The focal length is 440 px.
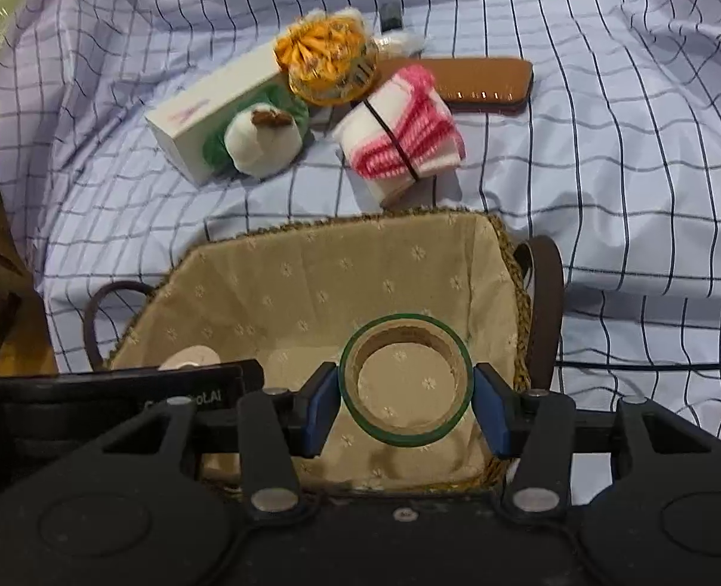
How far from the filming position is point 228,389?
12.8cm

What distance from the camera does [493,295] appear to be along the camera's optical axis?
215 mm

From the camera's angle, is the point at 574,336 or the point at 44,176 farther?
the point at 44,176

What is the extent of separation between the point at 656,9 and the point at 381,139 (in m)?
0.318

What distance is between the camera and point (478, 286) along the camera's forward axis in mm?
247

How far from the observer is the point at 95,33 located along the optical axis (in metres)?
0.436

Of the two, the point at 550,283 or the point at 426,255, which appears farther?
the point at 426,255

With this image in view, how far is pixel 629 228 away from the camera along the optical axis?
225mm

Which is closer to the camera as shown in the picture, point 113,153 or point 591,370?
point 591,370

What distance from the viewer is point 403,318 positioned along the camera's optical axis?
14.0cm

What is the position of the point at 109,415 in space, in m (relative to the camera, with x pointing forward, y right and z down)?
(0.094, -0.062, 0.030)

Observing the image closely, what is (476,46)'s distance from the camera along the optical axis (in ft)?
1.247

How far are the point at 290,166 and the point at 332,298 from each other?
9.8cm

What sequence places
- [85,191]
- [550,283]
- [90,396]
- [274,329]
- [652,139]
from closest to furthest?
[90,396] → [550,283] → [652,139] → [274,329] → [85,191]

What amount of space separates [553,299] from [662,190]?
144 millimetres

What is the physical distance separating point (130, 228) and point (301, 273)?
17.5 centimetres

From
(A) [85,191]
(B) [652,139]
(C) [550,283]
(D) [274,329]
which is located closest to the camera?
(C) [550,283]

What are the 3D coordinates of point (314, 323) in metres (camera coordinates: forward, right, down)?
(0.315, -0.033, 0.021)

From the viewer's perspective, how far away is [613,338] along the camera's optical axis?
25.6 cm

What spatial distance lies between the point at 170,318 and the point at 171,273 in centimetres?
3.3

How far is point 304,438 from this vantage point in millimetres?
91

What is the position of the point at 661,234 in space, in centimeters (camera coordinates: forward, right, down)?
(22.0, 17.7, -3.3)

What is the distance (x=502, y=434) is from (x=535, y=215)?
0.635ft
